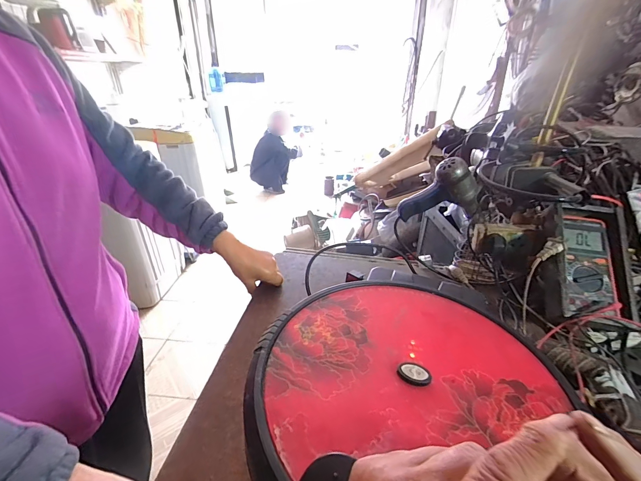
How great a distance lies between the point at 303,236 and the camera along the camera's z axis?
1.74 m

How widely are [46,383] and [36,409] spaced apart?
0.093 ft

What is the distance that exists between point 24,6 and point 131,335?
241.6 centimetres

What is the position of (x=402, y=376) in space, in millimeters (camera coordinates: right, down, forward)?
(85, 141, 327)

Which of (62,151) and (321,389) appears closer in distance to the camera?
(321,389)

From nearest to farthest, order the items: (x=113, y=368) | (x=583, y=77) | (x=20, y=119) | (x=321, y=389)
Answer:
(x=321, y=389), (x=20, y=119), (x=113, y=368), (x=583, y=77)

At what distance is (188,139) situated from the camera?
226.0 cm

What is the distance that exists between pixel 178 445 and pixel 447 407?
31.0 cm

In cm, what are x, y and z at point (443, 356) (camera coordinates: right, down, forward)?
(13.9, 13.1, 35.6)

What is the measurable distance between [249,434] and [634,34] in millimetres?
1940

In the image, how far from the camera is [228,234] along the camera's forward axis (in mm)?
589

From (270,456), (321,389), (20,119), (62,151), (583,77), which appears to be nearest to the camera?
(270,456)

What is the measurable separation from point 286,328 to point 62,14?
264.1 centimetres

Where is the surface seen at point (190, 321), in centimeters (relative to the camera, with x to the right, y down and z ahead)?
(-70.2, 44.0, 170.4)

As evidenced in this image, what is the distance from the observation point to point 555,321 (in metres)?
0.55

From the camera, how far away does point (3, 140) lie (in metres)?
0.36

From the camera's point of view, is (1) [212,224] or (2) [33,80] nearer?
(2) [33,80]

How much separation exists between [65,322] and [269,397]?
0.31 m

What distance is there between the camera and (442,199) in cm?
62.5

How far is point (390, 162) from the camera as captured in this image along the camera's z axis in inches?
71.81

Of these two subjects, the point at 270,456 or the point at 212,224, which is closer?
the point at 270,456

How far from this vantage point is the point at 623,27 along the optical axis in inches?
49.66

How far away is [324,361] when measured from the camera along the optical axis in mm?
343
